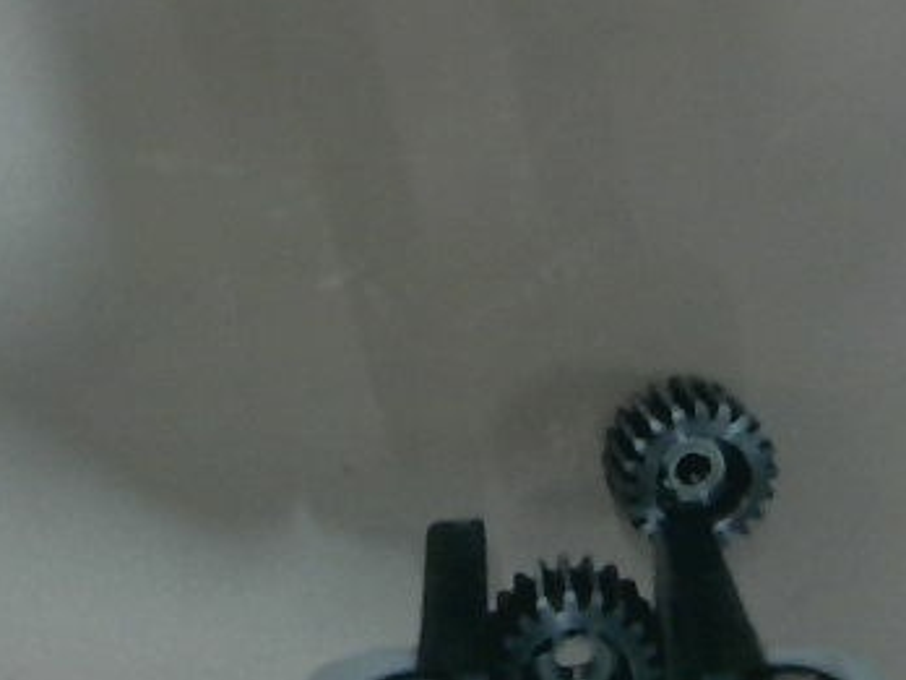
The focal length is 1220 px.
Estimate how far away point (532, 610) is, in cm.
15.0
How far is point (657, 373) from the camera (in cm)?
17.7
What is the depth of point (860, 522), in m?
0.188
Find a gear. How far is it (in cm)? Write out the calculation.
Pixel: (686, 452)
Edges: (605, 450), (773, 463)
Size in the image = √((773 - 605)² + (463 - 450)²) = 169 px
Actual size ≈ 2.4 cm
Depth = focal length × actual size / size in the image = 1220 × 2.4 / 169 = 17.3 cm
